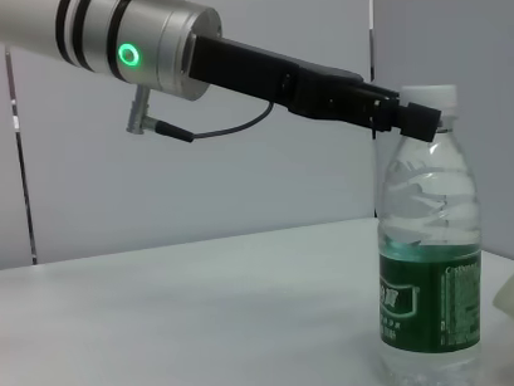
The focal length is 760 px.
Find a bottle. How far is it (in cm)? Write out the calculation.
Position in the image: (427, 200)
Edges: (380, 243), (479, 243)
Size in pixels = 479 − 380 = 99 px
Real size ≈ 5.5 cm
Depth = focal length × real size ÷ size in pixels = 760 × 5.5 ÷ 99 = 42.2 cm
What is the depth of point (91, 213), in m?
0.816
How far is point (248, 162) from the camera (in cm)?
87.4
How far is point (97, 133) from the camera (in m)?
0.803
